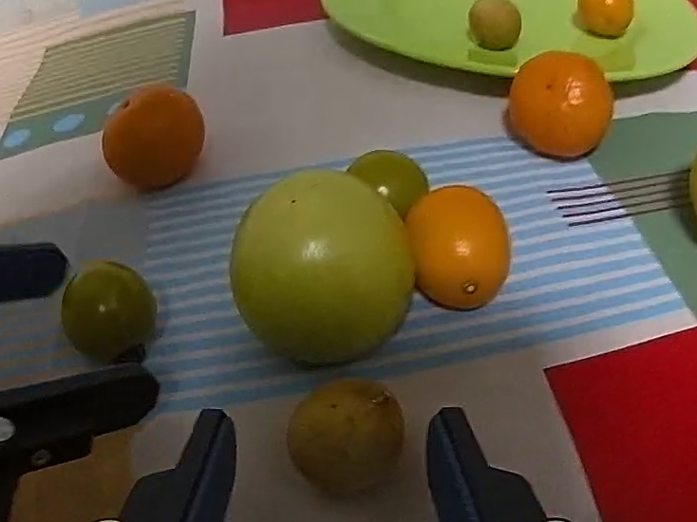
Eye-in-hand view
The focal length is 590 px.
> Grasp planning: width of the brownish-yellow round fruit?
26 mm
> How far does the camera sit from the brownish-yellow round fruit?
118 mm
